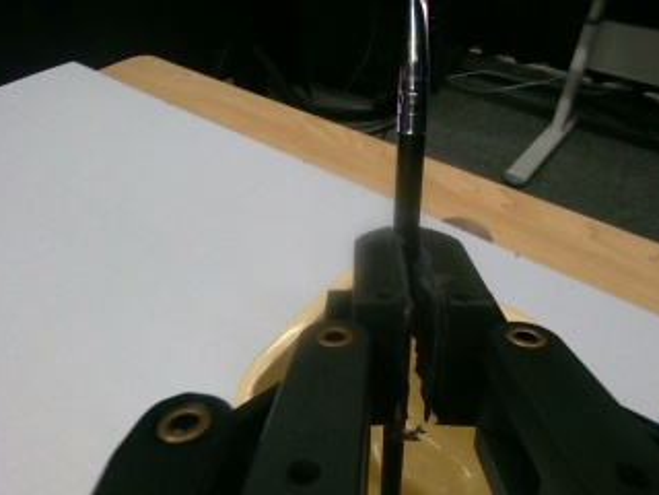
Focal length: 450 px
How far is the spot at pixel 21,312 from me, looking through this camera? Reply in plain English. From the look of it, the spot at pixel 21,312 is 0.305 m from the camera.
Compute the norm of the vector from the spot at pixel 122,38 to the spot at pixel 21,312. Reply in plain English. The straight-line distance between the spot at pixel 122,38 and the spot at pixel 21,312 is 1.114 m.
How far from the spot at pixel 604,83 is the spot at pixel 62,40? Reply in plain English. Measured point to point, the spot at pixel 62,40 and the spot at pixel 604,83 are 1.880 m apart.
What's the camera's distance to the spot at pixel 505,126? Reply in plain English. The z-distance from the camera to the spot at pixel 505,126 is 1.672 m.
